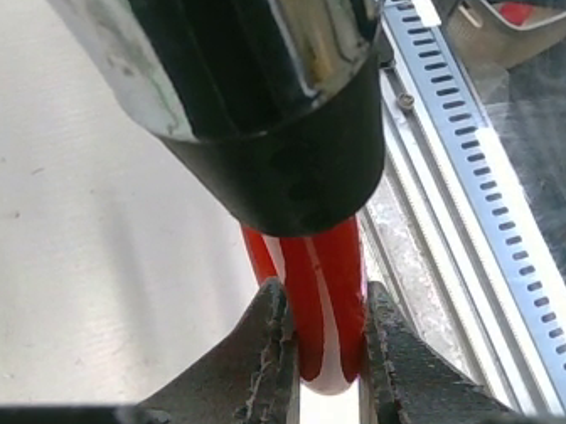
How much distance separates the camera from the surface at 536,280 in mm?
Looks like 426 millimetres.
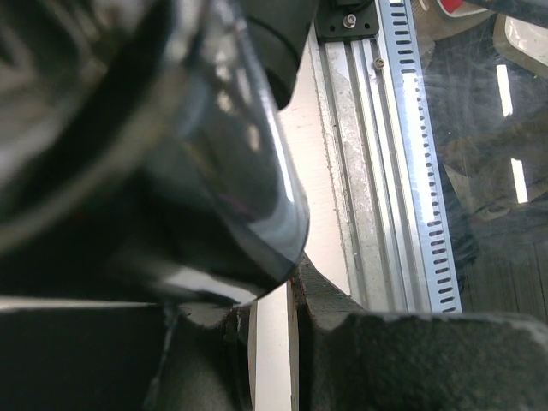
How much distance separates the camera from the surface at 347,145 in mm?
Looks like 359 millimetres.
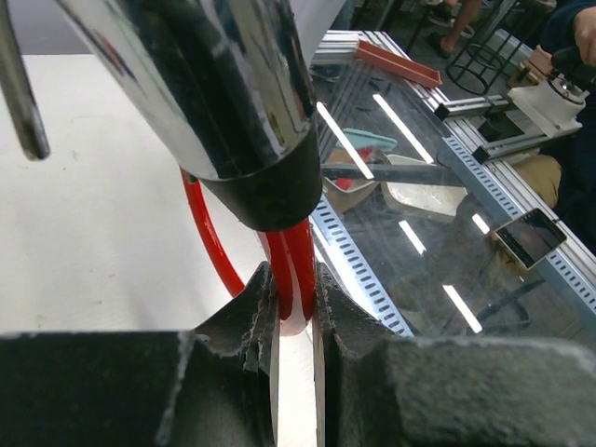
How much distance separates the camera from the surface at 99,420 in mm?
Looks like 30 millimetres.
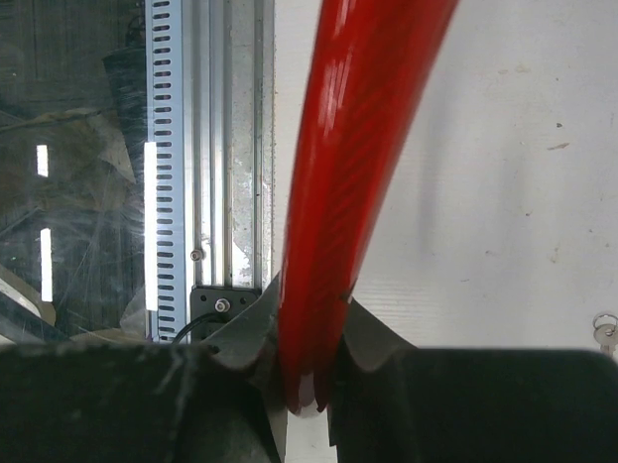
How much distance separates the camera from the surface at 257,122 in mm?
Looks like 352 millimetres.
